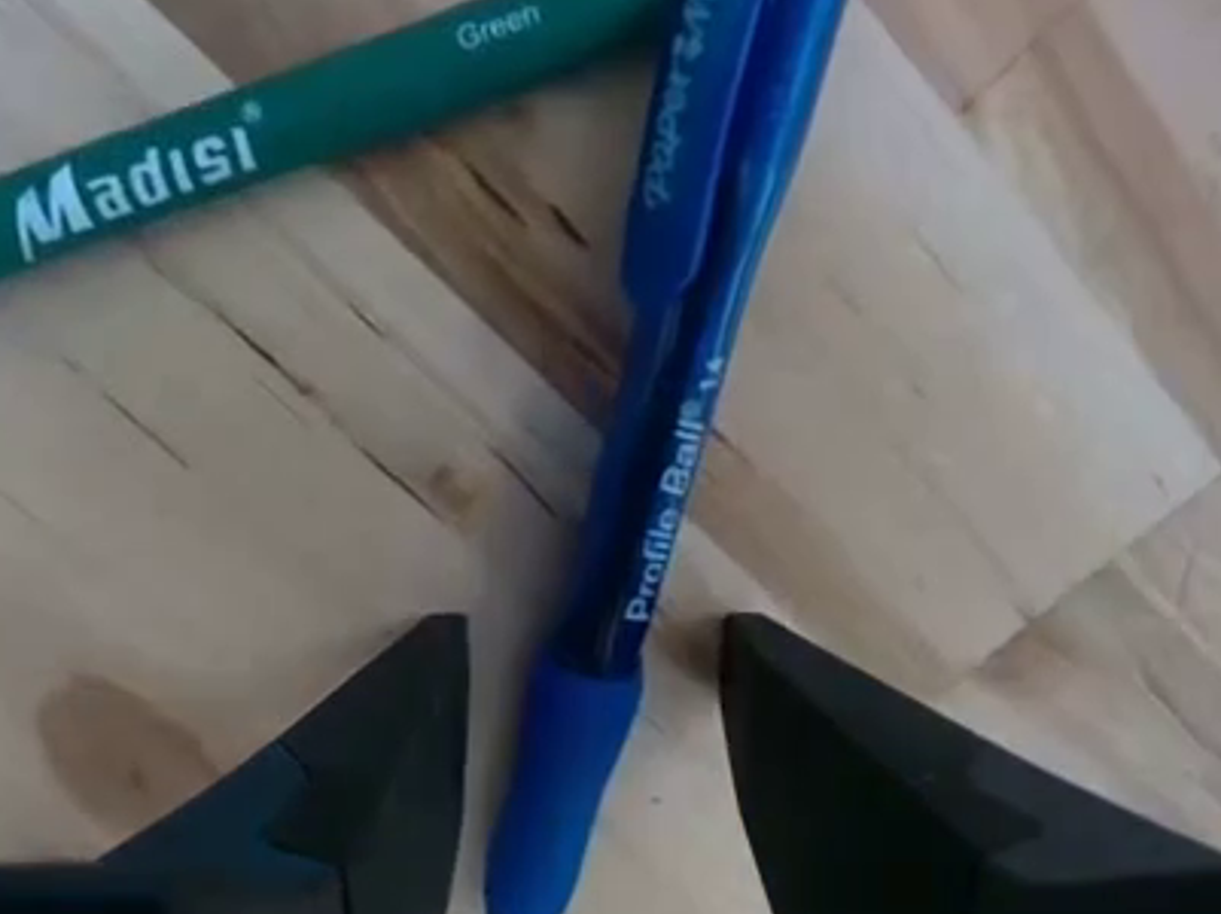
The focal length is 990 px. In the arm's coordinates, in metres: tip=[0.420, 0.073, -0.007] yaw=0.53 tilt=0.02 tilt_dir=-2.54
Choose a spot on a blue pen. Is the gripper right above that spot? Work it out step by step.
Blue pen: pixel (665, 458)
Spot straight below the gripper: (607, 655)
Offset right in the picture ≈ 0.004 m
Offset up in the picture ≈ 0.026 m
Picture right, in the arm's axes = (cos(yaw), sin(yaw)) = (cos(0.53), sin(0.53)) = (0.863, 0.506)
Picture up, in the arm's axes = (-sin(yaw), cos(yaw)) = (-0.506, 0.863)
Move = offset right × picture right + offset up × picture up = 0.004 × (0.863, 0.506) + 0.026 × (-0.506, 0.863) = (-0.010, 0.024) m
New position = tip + move = (0.420, 0.073) + (-0.010, 0.024) = (0.410, 0.097) m
Distance to move = √((-0.010)² + 0.024²) = 0.026 m
Lined up (within 0.02 m)? 0.026 ≥ 0.02, so no
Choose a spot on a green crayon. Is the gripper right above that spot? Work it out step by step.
Green crayon: pixel (205, 162)
Spot straight below the gripper: (607, 655)
Offset right in the picture ≈ -0.037 m
Offset up in the picture ≈ 0.052 m
Picture right, in the arm's axes = (cos(yaw), sin(yaw)) = (cos(0.53), sin(0.53)) = (0.863, 0.506)
Picture up, in the arm's axes = (-sin(yaw), cos(yaw)) = (-0.506, 0.863)
Move = offset right × picture right + offset up × picture up = -0.037 × (0.863, 0.506) + 0.052 × (-0.506, 0.863) = (-0.058, 0.026) m
New position = tip + move = (0.420, 0.073) + (-0.058, 0.026) = (0.362, 0.099) m
Distance to move = √((-0.058)² + 0.026²) = 0.064 m
Lined up (within 0.02 m)? 0.064 ≥ 0.02, so no
